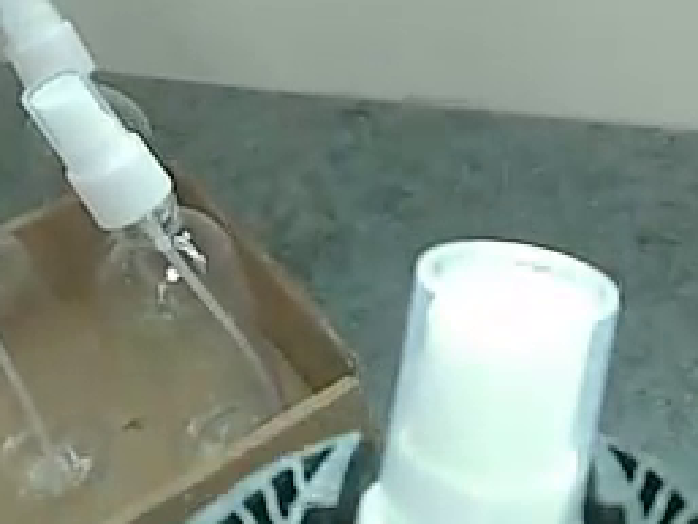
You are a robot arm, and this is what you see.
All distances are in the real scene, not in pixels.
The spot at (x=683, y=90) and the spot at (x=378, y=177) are thirteen centimetres apart.
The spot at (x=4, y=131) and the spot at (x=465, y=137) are twenty-two centimetres apart.
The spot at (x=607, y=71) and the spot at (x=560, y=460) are thirty-nine centimetres apart.
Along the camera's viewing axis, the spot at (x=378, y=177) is fifty centimetres out.
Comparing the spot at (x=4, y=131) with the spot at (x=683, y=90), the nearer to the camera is the spot at (x=683, y=90).
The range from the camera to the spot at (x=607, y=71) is forty-eight centimetres.
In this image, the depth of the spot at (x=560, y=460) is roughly eleven centimetres.
